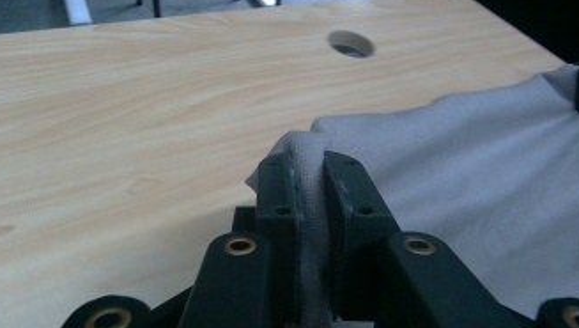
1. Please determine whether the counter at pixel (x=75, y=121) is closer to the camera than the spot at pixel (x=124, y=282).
No
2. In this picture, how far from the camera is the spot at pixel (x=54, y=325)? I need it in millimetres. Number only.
175
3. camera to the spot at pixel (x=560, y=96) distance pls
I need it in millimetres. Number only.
199
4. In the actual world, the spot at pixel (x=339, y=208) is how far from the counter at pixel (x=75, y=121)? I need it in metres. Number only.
0.242
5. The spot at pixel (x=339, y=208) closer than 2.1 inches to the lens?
No
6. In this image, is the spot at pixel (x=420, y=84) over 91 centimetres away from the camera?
No
